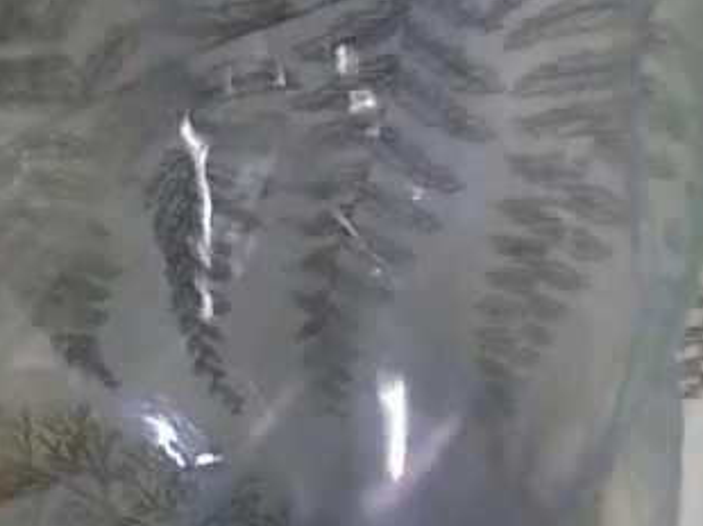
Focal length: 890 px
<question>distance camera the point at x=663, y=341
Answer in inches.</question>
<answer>3.8 inches</answer>
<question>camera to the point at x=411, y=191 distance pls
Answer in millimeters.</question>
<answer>93 millimeters</answer>
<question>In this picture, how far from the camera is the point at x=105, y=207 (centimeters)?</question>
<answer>9.0 centimeters</answer>
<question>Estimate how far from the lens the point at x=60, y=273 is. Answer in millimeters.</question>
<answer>91 millimeters</answer>
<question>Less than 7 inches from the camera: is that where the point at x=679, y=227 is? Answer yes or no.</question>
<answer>Yes</answer>
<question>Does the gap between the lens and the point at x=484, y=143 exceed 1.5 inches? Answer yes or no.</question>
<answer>Yes</answer>
